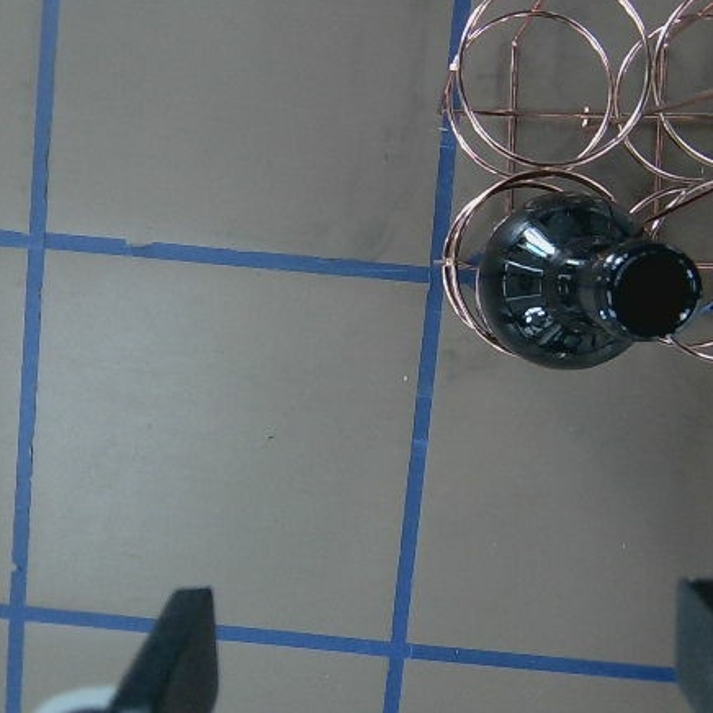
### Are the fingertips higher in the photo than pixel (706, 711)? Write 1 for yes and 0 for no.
1.

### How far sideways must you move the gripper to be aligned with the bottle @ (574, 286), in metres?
For the bottle @ (574, 286): 0.051 metres to the right.

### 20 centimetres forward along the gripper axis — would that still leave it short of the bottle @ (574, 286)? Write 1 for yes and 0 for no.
0

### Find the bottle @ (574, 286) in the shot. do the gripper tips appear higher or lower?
In the shot, the gripper tips appear lower than the bottle @ (574, 286).

